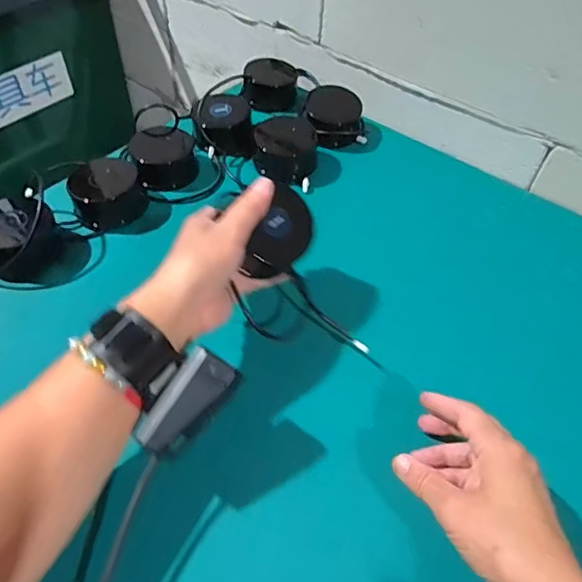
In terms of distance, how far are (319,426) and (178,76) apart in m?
0.72

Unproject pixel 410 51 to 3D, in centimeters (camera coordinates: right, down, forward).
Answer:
(13.5, -27.0, 57.3)

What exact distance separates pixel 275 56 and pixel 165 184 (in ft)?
0.88

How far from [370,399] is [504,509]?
13.8 cm

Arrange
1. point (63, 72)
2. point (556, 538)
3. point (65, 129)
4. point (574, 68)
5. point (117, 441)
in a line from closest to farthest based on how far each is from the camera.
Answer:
point (556, 538), point (117, 441), point (574, 68), point (63, 72), point (65, 129)

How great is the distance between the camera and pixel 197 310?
0.34 metres

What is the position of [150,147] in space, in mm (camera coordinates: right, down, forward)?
(-159, -162, 574)

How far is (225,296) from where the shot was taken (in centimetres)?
36.3

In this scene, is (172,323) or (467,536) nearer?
(467,536)

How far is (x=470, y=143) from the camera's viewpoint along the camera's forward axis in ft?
1.96

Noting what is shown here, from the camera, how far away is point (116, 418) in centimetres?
30.5

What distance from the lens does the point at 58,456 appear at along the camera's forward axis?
0.28m

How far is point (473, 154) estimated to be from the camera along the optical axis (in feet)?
1.98

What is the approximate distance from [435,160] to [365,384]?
34.0 cm

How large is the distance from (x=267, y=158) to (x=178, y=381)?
331 millimetres

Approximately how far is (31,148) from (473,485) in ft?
3.87

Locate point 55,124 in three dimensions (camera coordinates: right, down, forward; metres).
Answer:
(-0.539, -0.381, 1.164)

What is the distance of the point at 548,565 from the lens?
25.6 centimetres

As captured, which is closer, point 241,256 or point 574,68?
point 241,256

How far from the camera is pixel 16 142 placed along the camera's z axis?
111.9 cm

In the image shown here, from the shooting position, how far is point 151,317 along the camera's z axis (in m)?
0.32

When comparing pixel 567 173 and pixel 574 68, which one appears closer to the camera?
pixel 574 68

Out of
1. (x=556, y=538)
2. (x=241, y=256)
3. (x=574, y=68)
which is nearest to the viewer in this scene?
(x=556, y=538)
